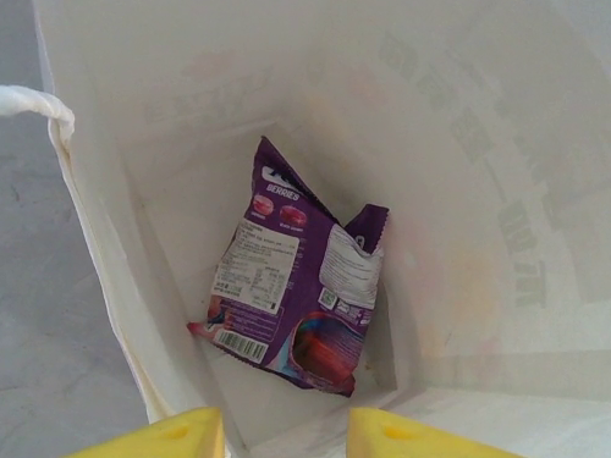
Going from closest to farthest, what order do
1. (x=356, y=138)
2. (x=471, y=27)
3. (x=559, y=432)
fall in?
1. (x=559, y=432)
2. (x=471, y=27)
3. (x=356, y=138)

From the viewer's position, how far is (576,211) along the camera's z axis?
0.173 meters

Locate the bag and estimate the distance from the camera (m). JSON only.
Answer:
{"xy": [508, 141], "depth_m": 0.192}

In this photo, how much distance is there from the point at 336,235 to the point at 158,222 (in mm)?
145

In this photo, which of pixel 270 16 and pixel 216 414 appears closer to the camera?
pixel 216 414

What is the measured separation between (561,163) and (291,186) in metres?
0.172

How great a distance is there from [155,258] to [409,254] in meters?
0.181

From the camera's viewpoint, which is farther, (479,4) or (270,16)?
(270,16)

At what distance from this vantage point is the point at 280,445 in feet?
1.065

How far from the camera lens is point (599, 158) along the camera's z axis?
6.35 inches

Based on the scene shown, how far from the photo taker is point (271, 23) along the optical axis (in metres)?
0.223

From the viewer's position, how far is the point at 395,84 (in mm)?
229

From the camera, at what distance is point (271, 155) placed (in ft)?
1.051

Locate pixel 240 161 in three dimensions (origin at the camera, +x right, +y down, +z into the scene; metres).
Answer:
(-0.052, -0.053, 0.382)

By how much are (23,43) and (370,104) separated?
0.301 m

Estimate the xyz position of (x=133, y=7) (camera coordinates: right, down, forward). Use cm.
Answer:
(-6.3, -8.1, 17.5)

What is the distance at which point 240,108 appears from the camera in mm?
292

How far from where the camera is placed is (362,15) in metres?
0.213
